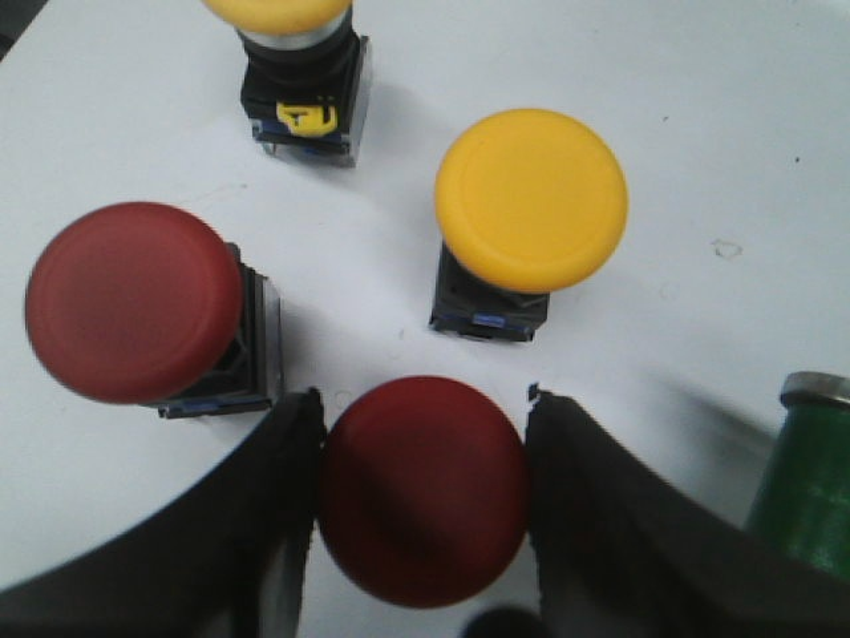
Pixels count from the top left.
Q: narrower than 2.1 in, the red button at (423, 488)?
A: yes
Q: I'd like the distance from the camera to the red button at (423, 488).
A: roughly 11.2 cm
